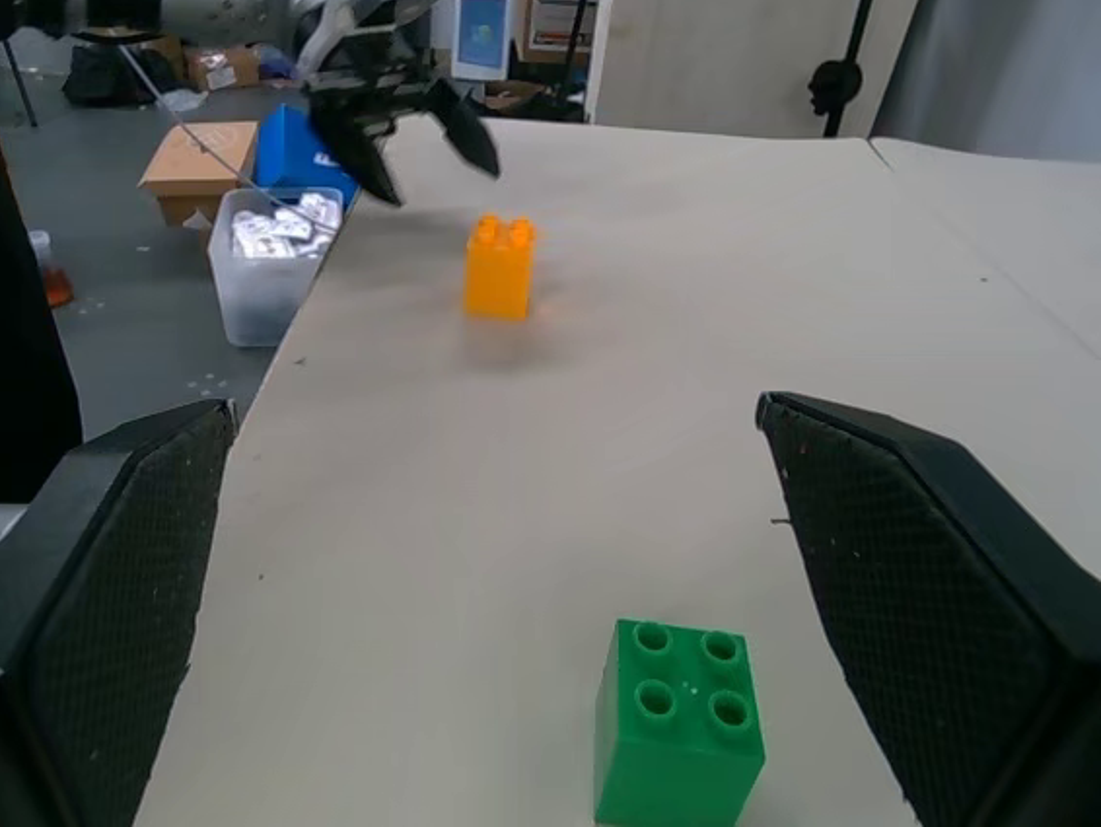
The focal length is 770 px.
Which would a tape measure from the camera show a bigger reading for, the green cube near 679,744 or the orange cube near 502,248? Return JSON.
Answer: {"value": "the orange cube"}
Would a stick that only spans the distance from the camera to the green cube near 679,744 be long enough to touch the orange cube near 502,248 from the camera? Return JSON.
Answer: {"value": "no"}
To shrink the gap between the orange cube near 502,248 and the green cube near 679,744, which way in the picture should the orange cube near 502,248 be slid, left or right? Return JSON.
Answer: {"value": "right"}
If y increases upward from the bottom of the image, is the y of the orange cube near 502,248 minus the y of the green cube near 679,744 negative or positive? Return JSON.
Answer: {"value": "positive"}
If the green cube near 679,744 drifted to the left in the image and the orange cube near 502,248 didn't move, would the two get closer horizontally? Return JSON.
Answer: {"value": "yes"}
